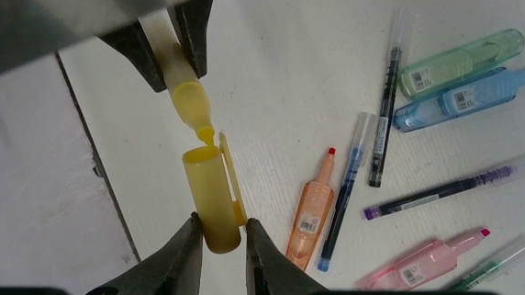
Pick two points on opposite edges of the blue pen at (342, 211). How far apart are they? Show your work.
Real span ~ 14.0 cm
Opposite edges: (326, 271), (369, 114)
Apparent span = sqrt((369 - 326)**2 + (271 - 114)**2) = 163 px
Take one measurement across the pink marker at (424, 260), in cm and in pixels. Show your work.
Real span ~ 2.6 cm
Opposite edges: (418, 249), (433, 278)
Apparent span = sqrt((433 - 418)**2 + (278 - 249)**2) = 33 px
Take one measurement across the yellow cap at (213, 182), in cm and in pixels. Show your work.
Real span ~ 4.2 cm
Opposite edges: (203, 146), (232, 249)
Apparent span = sqrt((232 - 203)**2 + (249 - 146)**2) = 107 px
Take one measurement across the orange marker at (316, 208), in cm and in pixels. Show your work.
Real span ~ 2.4 cm
Opposite edges: (300, 203), (327, 212)
Apparent span = sqrt((327 - 300)**2 + (212 - 203)**2) = 28 px
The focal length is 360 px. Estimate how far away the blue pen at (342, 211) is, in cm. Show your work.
Depth = focal length * real span / apparent span = 360 * 14.0 / 163 = 30.9 cm
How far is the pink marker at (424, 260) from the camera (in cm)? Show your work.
Depth = focal length * real span / apparent span = 360 * 2.6 / 33 = 28.4 cm
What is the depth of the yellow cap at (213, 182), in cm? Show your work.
Depth = focal length * real span / apparent span = 360 * 4.2 / 107 = 14.1 cm
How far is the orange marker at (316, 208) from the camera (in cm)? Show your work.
Depth = focal length * real span / apparent span = 360 * 2.4 / 28 = 30.9 cm
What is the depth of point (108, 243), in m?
0.384
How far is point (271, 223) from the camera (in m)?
0.334
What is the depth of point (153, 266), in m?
0.093
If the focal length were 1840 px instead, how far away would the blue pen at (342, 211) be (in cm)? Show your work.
Depth = focal length * real span / apparent span = 1840 * 14.0 / 163 = 158.0 cm
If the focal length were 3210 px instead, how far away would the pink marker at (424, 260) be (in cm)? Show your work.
Depth = focal length * real span / apparent span = 3210 * 2.6 / 33 = 252.9 cm
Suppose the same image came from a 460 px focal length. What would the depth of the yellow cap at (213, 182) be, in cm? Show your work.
Depth = focal length * real span / apparent span = 460 * 4.2 / 107 = 18.1 cm
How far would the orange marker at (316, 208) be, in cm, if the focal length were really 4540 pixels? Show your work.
Depth = focal length * real span / apparent span = 4540 * 2.4 / 28 = 389.1 cm
